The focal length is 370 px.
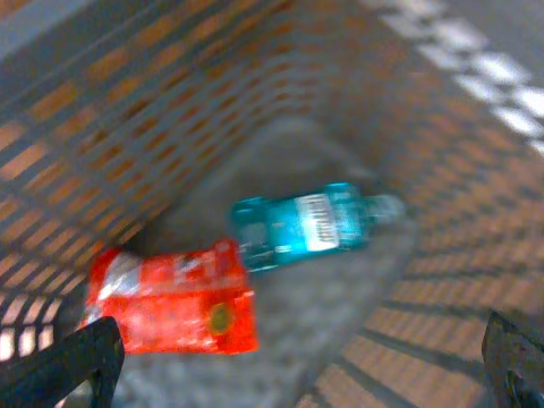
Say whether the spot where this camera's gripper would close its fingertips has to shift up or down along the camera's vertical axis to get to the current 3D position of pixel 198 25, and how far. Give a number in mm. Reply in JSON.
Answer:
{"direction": "up", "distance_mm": 154}

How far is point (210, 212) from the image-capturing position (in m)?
0.41

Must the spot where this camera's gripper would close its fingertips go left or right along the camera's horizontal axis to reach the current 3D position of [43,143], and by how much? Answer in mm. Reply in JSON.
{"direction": "left", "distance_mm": 143}

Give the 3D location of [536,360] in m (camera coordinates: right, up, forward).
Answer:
(0.054, -0.032, 0.070)

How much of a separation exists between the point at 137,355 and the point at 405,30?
1.232ft

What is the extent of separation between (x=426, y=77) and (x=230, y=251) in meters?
0.24

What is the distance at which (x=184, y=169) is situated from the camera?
14.57 inches

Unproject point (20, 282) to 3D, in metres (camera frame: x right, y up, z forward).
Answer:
(-0.198, -0.062, 0.308)

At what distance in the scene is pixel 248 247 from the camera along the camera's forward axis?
380mm

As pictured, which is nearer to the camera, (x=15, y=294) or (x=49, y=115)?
(x=49, y=115)

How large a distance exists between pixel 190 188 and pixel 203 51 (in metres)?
0.17

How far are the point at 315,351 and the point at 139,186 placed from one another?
233mm

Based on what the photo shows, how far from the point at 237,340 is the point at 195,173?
174 mm

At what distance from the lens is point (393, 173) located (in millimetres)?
393

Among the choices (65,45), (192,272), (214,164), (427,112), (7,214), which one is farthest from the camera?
(214,164)

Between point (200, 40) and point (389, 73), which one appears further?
point (389, 73)

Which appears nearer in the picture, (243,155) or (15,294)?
(15,294)

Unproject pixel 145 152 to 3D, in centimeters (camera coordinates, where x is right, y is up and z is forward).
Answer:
(-10.2, 4.2, 30.9)

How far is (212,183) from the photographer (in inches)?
16.42

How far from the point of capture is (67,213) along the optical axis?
0.29 metres

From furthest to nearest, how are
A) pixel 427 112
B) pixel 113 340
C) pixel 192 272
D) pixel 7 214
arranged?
pixel 192 272, pixel 427 112, pixel 7 214, pixel 113 340

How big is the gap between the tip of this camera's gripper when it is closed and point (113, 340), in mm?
47

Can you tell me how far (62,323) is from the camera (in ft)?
1.22

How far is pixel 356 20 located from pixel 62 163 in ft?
0.79

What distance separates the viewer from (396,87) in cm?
30.7

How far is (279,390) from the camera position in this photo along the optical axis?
1.187 feet

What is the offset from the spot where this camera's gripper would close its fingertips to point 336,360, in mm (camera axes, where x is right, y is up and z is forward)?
(53, -115, 249)
